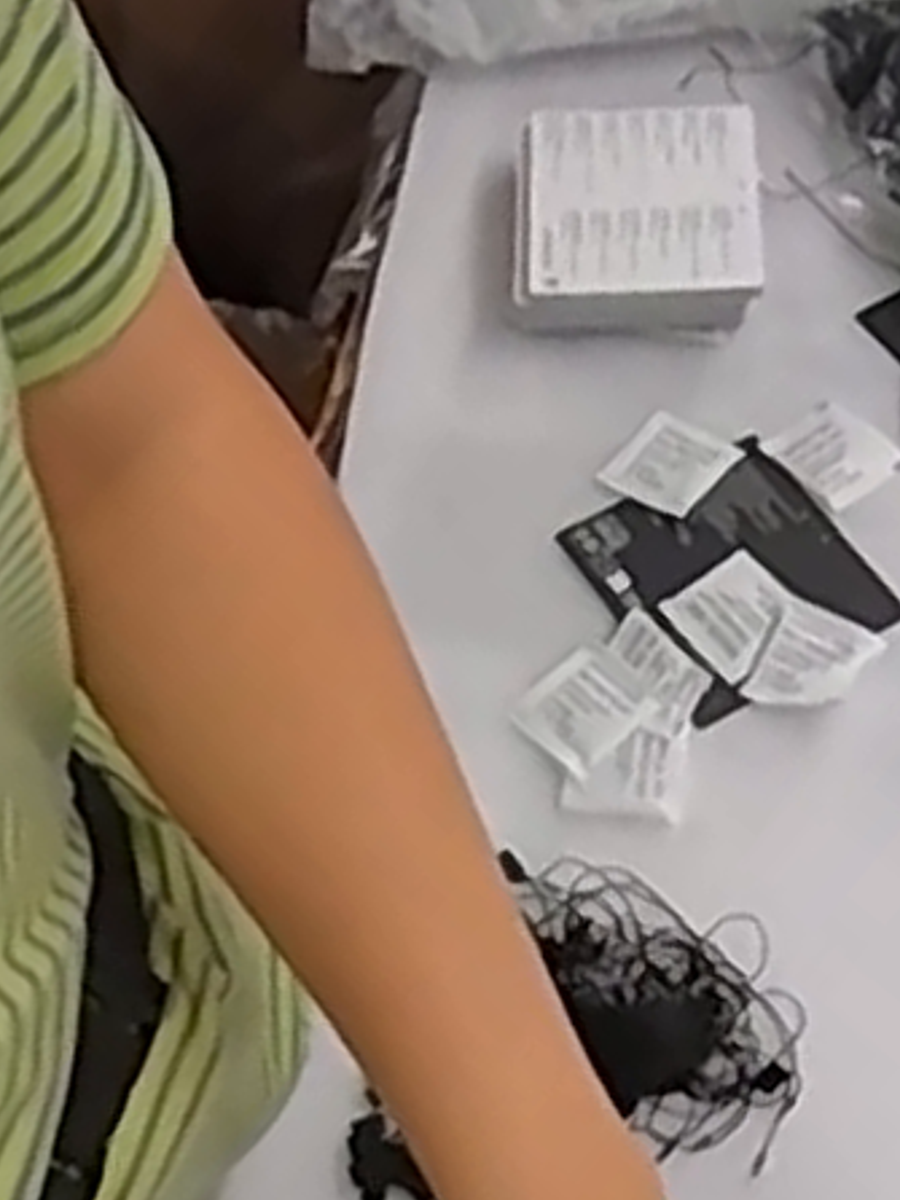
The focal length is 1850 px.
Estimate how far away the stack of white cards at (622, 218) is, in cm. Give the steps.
Edges: (512, 221), (762, 221)
True span ≈ 9.9 cm
Apparent span = 762 - 512 = 250 px
Distance from the camera = focal length * true span / apparent span = 1850 * 9.9 / 250 = 73.3 cm
